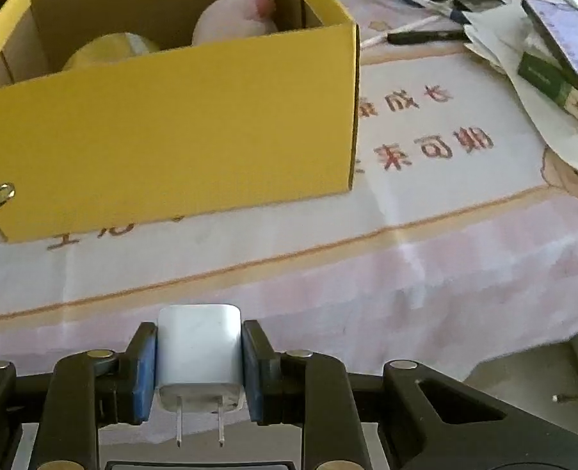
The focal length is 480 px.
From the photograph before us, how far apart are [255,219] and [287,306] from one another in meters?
0.066

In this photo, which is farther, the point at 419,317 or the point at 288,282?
the point at 419,317

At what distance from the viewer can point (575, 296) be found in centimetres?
34.6

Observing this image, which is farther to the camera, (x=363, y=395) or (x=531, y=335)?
(x=531, y=335)

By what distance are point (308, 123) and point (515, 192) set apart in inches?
6.32

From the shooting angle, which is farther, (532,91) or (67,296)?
(532,91)

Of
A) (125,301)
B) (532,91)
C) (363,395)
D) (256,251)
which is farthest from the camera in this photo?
(532,91)

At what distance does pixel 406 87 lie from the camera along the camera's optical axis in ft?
1.290

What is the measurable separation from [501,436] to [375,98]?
35.2 cm

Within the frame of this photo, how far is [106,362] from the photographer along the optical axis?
0.092 meters

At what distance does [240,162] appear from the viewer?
0.906 ft

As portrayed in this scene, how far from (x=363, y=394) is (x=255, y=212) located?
22.0 cm

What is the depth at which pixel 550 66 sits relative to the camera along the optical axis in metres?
0.355

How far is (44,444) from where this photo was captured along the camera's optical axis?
0.190ft

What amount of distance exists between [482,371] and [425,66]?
79.1 centimetres

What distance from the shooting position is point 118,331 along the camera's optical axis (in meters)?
0.250

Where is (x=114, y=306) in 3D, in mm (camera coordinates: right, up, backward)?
(-99, -42, -261)

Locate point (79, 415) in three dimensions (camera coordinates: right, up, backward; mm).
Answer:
(-32, -29, -67)

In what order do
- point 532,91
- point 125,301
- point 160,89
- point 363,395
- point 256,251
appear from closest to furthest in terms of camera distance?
point 363,395 → point 160,89 → point 125,301 → point 256,251 → point 532,91

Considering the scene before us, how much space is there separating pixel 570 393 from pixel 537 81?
2.819 ft

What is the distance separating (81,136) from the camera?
0.239 metres

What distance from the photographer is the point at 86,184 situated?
0.869 ft

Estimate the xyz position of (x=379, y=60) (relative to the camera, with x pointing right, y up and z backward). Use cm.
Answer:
(8.9, 16.1, -42.4)
